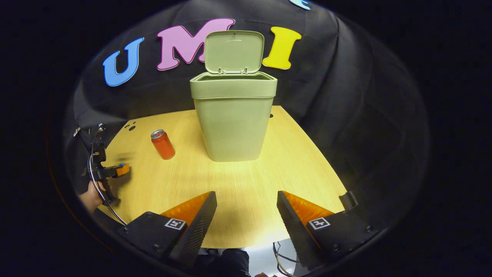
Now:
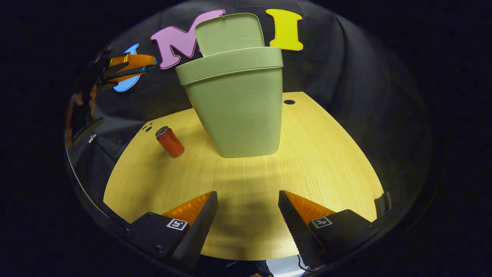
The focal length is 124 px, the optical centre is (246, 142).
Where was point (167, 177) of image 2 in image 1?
[160, 178]
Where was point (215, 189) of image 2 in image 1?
[211, 189]
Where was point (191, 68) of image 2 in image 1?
[205, 87]
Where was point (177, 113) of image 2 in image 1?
[164, 115]
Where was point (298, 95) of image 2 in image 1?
[276, 110]
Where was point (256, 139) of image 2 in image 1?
[244, 148]
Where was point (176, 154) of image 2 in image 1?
[168, 156]
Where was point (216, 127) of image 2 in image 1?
[215, 137]
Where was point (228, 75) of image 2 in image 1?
[235, 99]
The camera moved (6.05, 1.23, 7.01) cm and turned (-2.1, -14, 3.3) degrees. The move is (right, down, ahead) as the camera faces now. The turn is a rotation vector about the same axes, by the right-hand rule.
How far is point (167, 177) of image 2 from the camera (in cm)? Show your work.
Match in image 1: (160, 178)
Lens distortion: too large to triangulate
Depth ≈ 32.5 cm
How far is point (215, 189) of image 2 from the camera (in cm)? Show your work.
Match in image 1: (211, 189)
Lens distortion: too large to triangulate
Depth ≈ 27.5 cm
